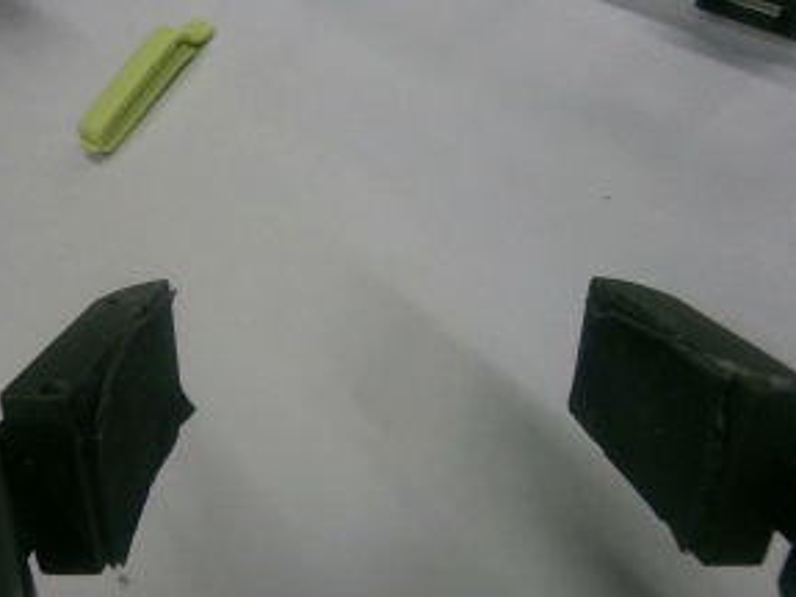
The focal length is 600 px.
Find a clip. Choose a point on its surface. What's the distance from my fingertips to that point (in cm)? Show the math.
Where the fingertips would meet: at (381, 366), depth ≈ 11.2 cm
Clip: at (139, 84), depth ≈ 21.4 cm
Forward = object depth - fingertip depth = 21.4 - 11.2 = 10.2 cm
Right of the fingertips ≈ -7.8 cm
Down from the fingertips ≈ -9.5 cm
Straight-line distance = √(forward² + right² + down²) = √(10.2² + (-7.8)² + (-9.5)²) = 16.0 cm
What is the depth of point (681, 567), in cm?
10.9
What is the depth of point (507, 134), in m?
0.166
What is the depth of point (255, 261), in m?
0.175
